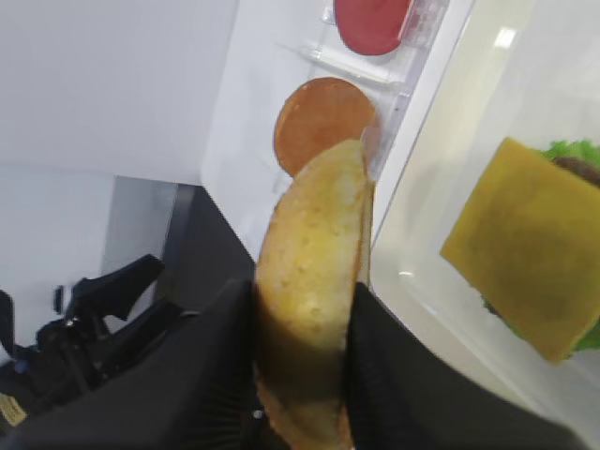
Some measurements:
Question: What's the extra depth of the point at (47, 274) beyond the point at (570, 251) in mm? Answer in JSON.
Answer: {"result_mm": 1168}

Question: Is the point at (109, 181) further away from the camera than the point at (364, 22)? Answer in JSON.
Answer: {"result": true}

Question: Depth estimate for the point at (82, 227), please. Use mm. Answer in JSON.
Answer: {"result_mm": 1392}

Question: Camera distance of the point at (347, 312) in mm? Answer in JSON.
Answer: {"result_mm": 102}

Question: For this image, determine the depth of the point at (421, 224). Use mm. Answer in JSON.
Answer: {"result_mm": 363}

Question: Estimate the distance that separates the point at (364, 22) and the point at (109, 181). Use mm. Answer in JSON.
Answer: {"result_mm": 1193}

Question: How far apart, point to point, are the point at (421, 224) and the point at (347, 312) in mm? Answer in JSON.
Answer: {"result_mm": 275}

